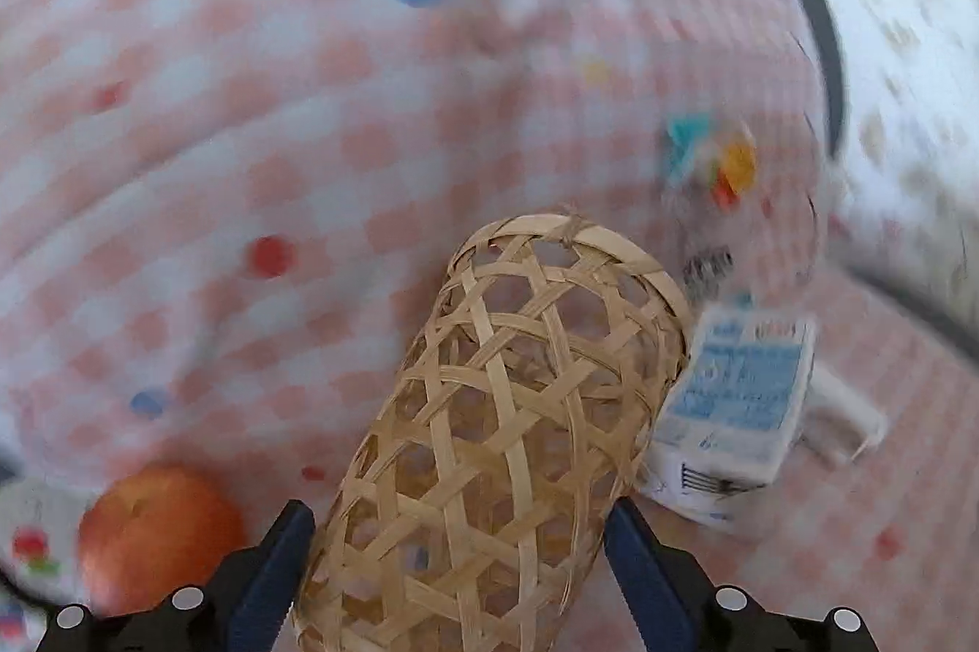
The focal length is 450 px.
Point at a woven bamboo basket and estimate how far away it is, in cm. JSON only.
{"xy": [496, 438], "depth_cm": 9.6}
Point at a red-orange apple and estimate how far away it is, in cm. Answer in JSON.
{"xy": [159, 533], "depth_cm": 14.0}
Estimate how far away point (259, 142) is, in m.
0.109
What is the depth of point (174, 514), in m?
0.150
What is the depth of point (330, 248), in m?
0.136
